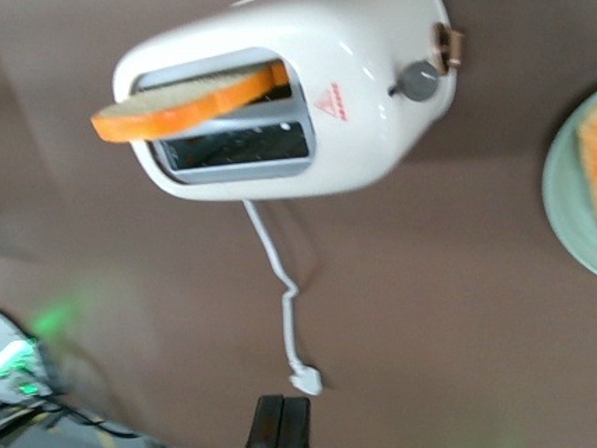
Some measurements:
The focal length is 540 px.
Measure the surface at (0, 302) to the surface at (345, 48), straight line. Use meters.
1.017 meters
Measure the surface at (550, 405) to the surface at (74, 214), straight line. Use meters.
0.679 meters
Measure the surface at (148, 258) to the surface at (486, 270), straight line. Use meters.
0.470 meters
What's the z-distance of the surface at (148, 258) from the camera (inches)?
30.4 inches
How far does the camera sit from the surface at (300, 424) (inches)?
5.0 inches
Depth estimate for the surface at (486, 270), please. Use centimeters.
52.2 centimeters
